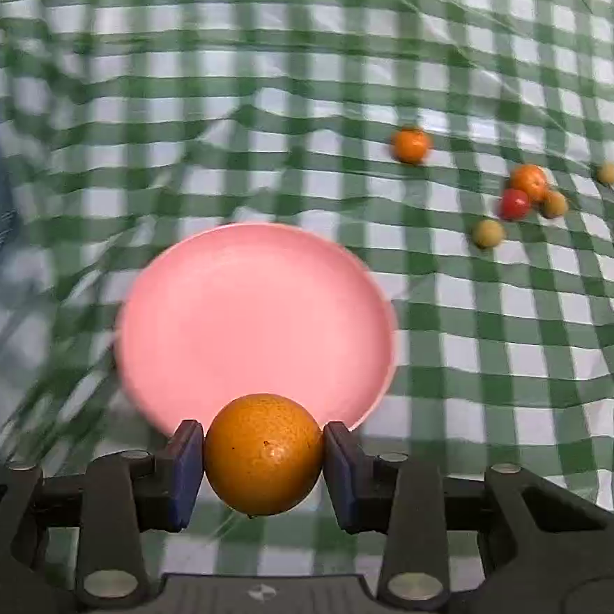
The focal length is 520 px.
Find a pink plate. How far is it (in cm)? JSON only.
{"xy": [242, 309], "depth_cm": 39.8}
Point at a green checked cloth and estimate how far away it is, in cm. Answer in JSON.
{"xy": [208, 35], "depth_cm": 52.4}
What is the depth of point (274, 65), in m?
0.55
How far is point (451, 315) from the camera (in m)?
0.41
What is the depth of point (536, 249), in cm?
44.8
